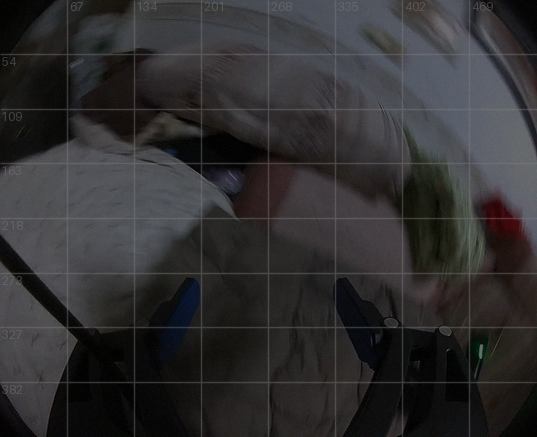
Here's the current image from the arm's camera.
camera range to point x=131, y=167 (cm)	39
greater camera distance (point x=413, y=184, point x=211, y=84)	point x=413, y=184
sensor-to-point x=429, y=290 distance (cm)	51
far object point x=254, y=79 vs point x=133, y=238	point x=254, y=79
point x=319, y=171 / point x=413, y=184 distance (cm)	34
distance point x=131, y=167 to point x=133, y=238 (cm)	20
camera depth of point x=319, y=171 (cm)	47
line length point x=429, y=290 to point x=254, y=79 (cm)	81
